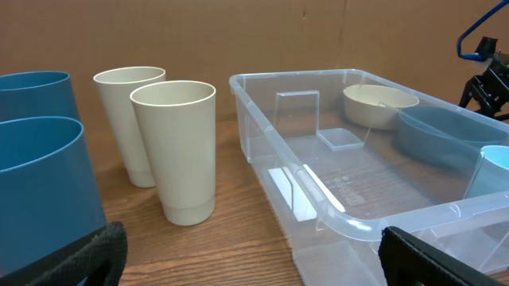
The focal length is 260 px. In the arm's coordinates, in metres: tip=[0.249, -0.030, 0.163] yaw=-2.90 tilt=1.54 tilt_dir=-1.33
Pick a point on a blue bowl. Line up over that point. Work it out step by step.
Blue bowl: pixel (442, 137)
Going straight down, the gripper lands: below the picture
Gap right in the picture ~ 0.270 m
Gap up in the picture ~ 0.259 m
Picture right, in the arm's axes = (cos(yaw), sin(yaw)) = (cos(-2.90), sin(-2.90)) = (-0.971, -0.239)
Picture up, in the arm's axes = (-sin(yaw), cos(yaw)) = (0.239, -0.971)
Move = gap right * picture right + gap up * picture up = 0.270 * (-0.971, -0.239) + 0.259 * (0.239, -0.971) = (-0.200, -0.316) m
Goal = tip + move = (0.249, -0.030) + (-0.200, -0.316) = (0.049, -0.346) m
Distance to move = sqrt((-0.200)**2 + (-0.316)**2) = 0.374 m
Lined up before the move (within 0.02 m)? 0.374 >= 0.02, so no
